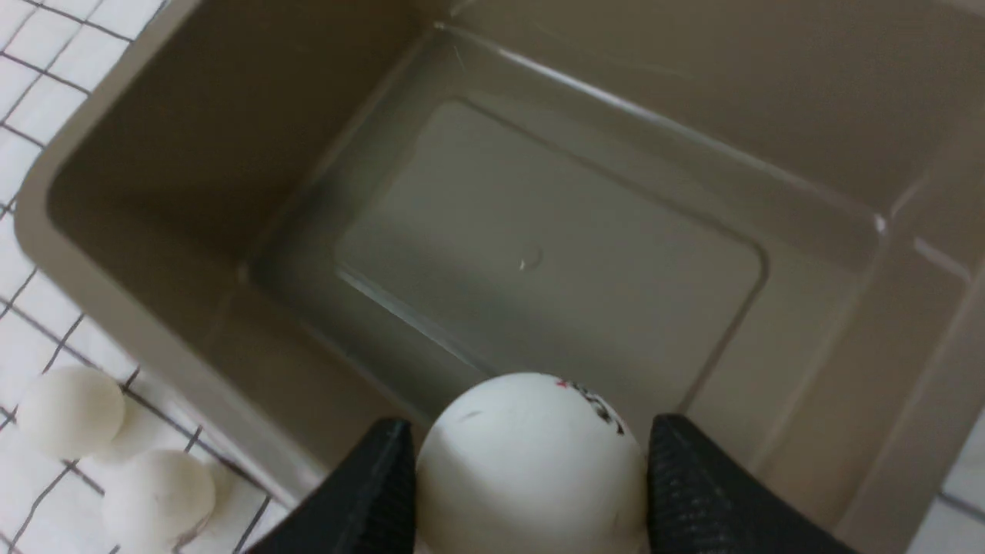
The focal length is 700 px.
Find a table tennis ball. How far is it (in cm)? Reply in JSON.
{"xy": [532, 468], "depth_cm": 10.4}
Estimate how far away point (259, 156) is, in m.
0.32
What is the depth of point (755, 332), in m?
0.27
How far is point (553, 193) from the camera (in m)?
0.31
